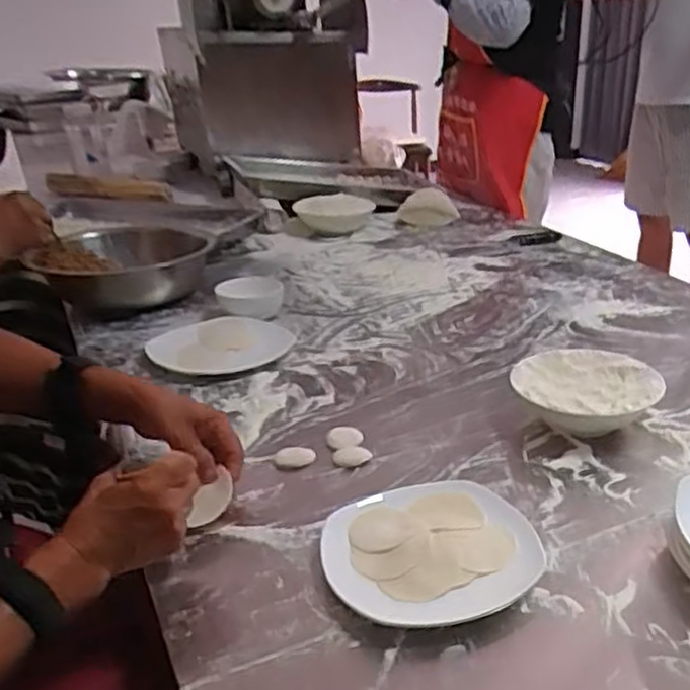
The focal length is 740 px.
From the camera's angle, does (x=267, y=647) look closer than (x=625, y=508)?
Yes

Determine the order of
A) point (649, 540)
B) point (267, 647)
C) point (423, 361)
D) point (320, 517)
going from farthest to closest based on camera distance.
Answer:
point (423, 361)
point (320, 517)
point (649, 540)
point (267, 647)

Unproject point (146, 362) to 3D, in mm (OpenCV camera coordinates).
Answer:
(-247, 29, 1026)

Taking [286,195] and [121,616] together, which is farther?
[286,195]

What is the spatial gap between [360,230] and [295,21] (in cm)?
61.5

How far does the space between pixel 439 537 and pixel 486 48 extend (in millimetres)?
1326

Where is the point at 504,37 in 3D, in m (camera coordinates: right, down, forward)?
(0.338, -0.626, 1.623)

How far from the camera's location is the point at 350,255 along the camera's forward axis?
1.491 m

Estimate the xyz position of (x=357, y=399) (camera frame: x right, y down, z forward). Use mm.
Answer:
(17, 70, 929)

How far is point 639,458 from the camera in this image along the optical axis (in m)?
0.749

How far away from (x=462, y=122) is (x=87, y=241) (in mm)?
887

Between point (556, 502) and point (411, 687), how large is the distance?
0.258 m

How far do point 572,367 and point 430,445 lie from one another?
20.8 cm

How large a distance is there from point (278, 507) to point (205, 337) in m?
0.425

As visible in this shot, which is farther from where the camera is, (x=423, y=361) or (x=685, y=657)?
(x=423, y=361)

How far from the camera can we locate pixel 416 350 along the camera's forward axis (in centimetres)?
105.4

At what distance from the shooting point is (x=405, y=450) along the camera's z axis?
80.3cm

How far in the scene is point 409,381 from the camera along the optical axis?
95.8cm

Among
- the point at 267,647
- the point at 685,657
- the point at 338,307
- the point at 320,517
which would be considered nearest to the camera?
the point at 685,657

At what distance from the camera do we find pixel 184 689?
528 mm

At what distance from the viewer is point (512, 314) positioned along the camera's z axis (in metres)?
1.154

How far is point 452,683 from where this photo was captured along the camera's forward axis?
51.0 centimetres

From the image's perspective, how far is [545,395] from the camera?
2.592 ft
